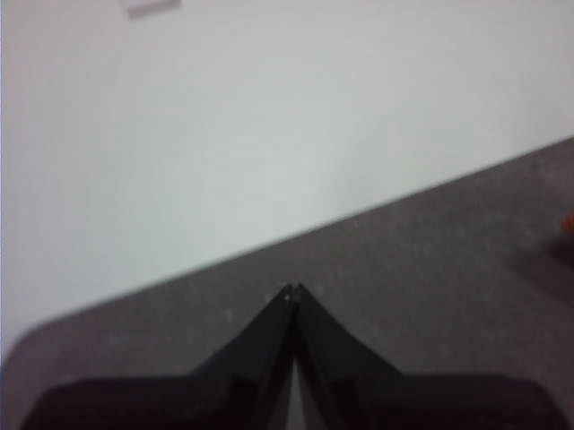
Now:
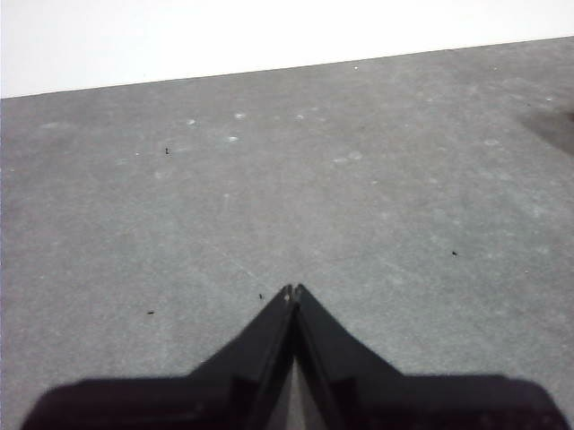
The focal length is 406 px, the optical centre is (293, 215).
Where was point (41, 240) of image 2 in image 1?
out of view
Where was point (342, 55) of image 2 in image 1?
[340, 214]
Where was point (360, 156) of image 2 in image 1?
[377, 334]
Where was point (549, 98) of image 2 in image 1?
[525, 235]
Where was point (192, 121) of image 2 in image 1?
[229, 316]
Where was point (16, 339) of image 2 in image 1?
out of view
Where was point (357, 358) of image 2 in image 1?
on the gripper
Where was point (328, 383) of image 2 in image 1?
on the gripper
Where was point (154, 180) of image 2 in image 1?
hidden
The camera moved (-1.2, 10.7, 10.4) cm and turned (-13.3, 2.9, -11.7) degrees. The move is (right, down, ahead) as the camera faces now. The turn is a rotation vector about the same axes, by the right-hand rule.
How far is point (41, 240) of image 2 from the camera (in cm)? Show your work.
In image 1: out of view, so can't triangulate
Depth ≈ 33.9 cm
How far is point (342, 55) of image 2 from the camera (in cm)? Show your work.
In image 1: (340, 214)
Lens distortion: small
With the camera's turn undone = (340, 214) rotated by (13.3, -2.9, 11.7) degrees = (329, 127)
Disparity in y = 127 - 55 = 72 px
Pixels from centre = 127 - 215 = -88 px
Depth = (focal length × move down - pixels from centre × move ahead) / disparity = (406 × 10.7 - (-88) × 10.4) / 72 = (4344.2 - (-915.2)) / 72 = 5259.4 / 72 = 73.0 cm
